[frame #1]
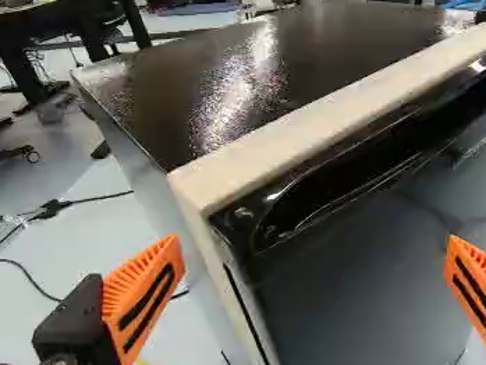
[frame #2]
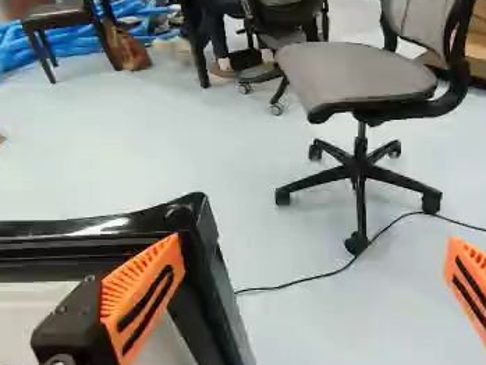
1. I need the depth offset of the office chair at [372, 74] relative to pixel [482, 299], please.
79.9 cm, approximately.
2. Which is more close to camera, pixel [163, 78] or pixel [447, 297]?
It's pixel [447, 297].
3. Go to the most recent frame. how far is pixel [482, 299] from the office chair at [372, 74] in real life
Estimated: 92.5 cm.
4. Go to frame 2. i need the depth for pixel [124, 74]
Depth: 269.2 cm.
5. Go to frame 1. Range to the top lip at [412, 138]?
I'd say 22.6 cm.
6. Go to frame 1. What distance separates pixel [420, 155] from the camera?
22.5 cm, roughly.
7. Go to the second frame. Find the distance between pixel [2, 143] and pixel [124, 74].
Somewhere around 94.1 cm.
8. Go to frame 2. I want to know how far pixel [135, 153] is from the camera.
181.1 cm, roughly.
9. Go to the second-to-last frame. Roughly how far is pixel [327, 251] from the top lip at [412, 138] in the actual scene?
The distance is about 10.5 cm.
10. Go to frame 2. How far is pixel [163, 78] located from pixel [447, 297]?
Approximately 229.8 cm.
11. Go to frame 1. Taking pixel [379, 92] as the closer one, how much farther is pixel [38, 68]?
349.0 cm.
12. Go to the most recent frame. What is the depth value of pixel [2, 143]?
Its depth is about 208.7 cm.
